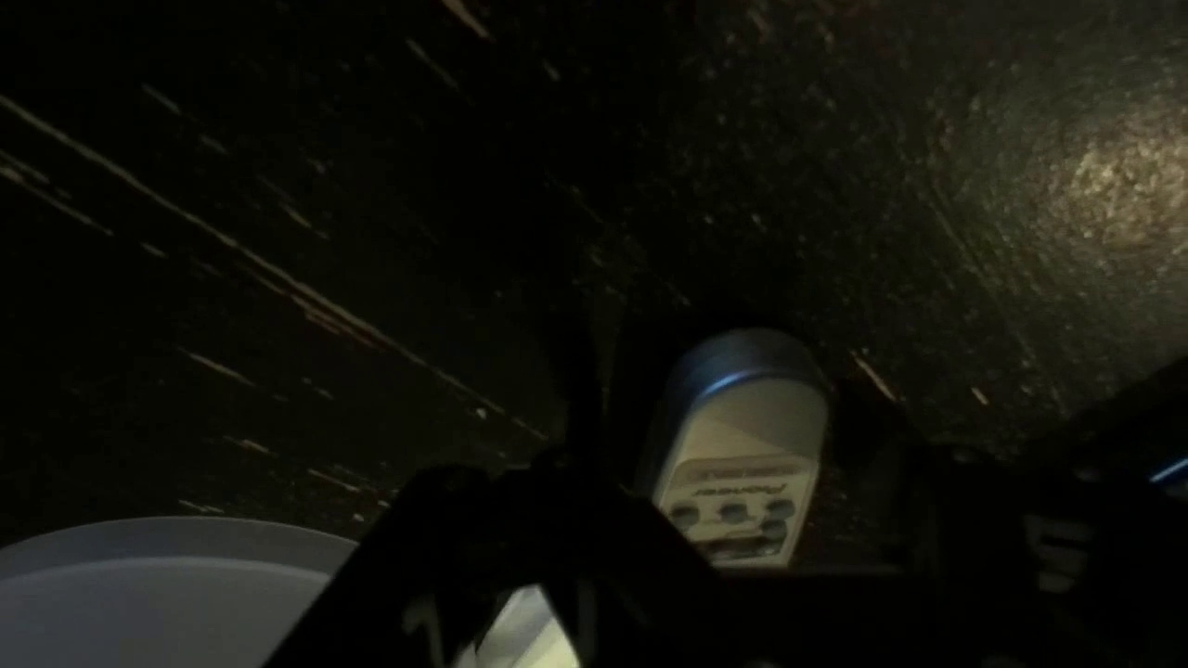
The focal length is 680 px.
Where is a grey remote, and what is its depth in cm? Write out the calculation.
Pixel: (742, 436)
Edges: (653, 418), (820, 470)
Size in the image = sqrt((820 - 653)**2 + (470 - 418)**2) = 175 px
Real size ~ 4.1 cm
Distance from the camera = focal length * real size / size in the image = 680 * 4.1 / 175 = 15.9 cm
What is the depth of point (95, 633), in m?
0.148
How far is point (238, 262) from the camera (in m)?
0.132
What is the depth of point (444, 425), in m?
0.167
